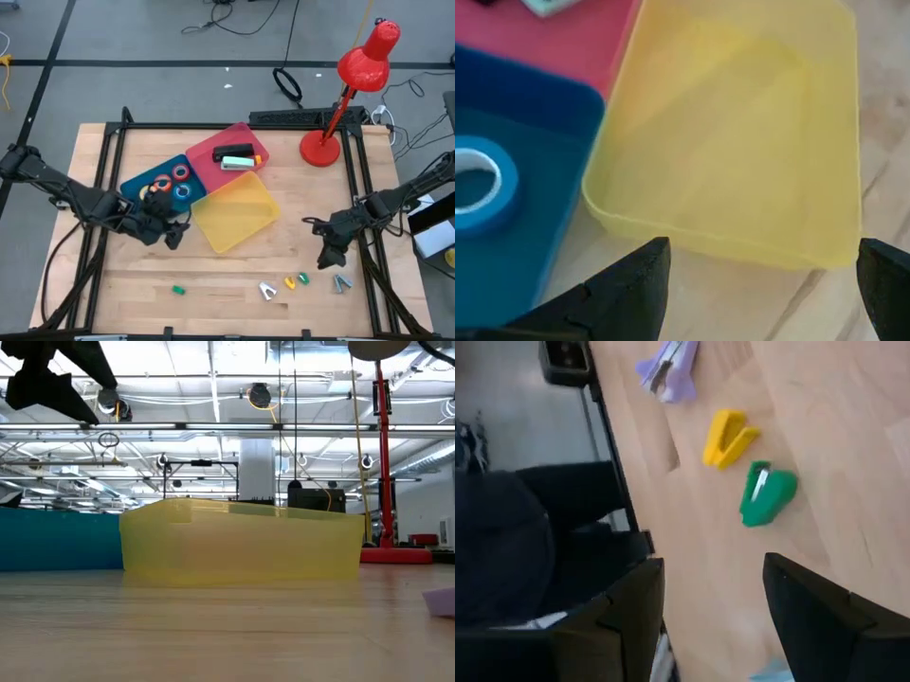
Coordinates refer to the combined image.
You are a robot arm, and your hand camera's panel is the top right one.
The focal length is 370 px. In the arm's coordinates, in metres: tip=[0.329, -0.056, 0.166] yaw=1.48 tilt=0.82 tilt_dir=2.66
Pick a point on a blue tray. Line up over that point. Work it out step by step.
Blue tray: pixel (496, 259)
Spot straight below the gripper: (650, 301)
Gap right in the image ≈ -0.100 m
Gap up in the image ≈ 0.023 m
Image right, in the arm's axes = (cos(yaw), sin(yaw)) = (cos(1.48), sin(1.48)) = (0.091, 0.996)
Image up, in the arm's axes = (-sin(yaw), cos(yaw)) = (-0.996, 0.091)
Move = gap right * image right + gap up * image up = -0.100 * (0.091, 0.996) + 0.023 * (-0.996, 0.091) = (-0.032, -0.098) m
Goal = tip + move = (0.329, -0.056) + (-0.032, -0.098) = (0.297, -0.154) m
Length of the move = sqrt((-0.032)^2 + (-0.098)^2) = 0.103 m
Already lined up (within 0.02 m)? 0.103 >= 0.02, so no
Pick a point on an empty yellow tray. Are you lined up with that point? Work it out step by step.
Empty yellow tray: pixel (735, 125)
Spot straight below the gripper: (650, 301)
Gap right in the image ≈ 0.065 m
Gap up in the image ≈ 0.157 m
Image right, in the arm's axes = (cos(yaw), sin(yaw)) = (cos(1.48), sin(1.48)) = (0.091, 0.996)
Image up, in the arm's axes = (-sin(yaw), cos(yaw)) = (-0.996, 0.091)
Move = gap right * image right + gap up * image up = 0.065 * (0.091, 0.996) + 0.157 * (-0.996, 0.091) = (-0.150, 0.079) m
Goal = tip + move = (0.329, -0.056) + (-0.150, 0.079) = (0.179, 0.023) m
Length of the move = sqrt((-0.150)^2 + 0.079^2) = 0.170 m
Lined up (within 0.02 m)? 0.170 >= 0.02, so no
